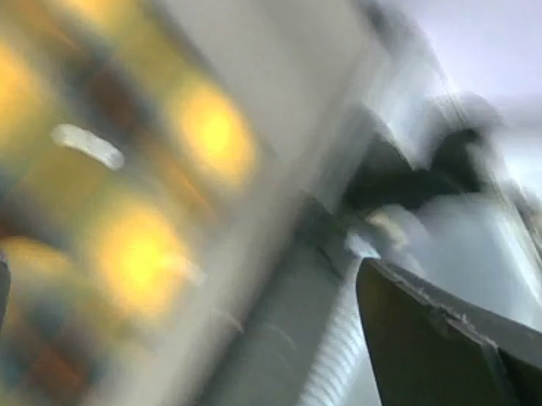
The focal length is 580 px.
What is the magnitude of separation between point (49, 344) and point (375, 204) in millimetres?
384

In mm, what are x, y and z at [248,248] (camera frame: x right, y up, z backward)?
(-20, -38, -490)

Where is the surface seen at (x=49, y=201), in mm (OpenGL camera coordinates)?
(-117, 1, -295)

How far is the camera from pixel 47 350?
0.276 meters

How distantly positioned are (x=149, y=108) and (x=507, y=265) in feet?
2.689

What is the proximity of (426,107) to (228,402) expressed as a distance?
1.757 ft

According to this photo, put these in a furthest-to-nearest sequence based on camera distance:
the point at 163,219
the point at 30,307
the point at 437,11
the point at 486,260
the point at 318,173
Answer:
1. the point at 486,260
2. the point at 437,11
3. the point at 318,173
4. the point at 163,219
5. the point at 30,307

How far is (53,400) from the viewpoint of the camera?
27.3 cm

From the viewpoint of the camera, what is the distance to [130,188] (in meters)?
0.339

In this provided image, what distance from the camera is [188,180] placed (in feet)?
1.242

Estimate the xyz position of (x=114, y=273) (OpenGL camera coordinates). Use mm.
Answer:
(-87, -40, -317)

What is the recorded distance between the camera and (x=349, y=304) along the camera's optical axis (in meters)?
0.597

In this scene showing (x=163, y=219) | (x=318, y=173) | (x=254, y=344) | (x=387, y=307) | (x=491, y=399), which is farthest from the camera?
(x=318, y=173)

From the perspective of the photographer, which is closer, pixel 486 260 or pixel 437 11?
pixel 437 11

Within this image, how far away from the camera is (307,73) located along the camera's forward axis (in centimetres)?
60.1

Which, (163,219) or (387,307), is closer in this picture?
(387,307)

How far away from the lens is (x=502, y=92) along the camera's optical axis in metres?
0.850

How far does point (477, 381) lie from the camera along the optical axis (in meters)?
0.093

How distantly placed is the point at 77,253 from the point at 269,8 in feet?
1.160

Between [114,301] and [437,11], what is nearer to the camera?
[114,301]

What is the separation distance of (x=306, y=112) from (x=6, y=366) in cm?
40.2

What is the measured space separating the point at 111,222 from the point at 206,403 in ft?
0.581

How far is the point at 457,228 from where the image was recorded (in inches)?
33.78
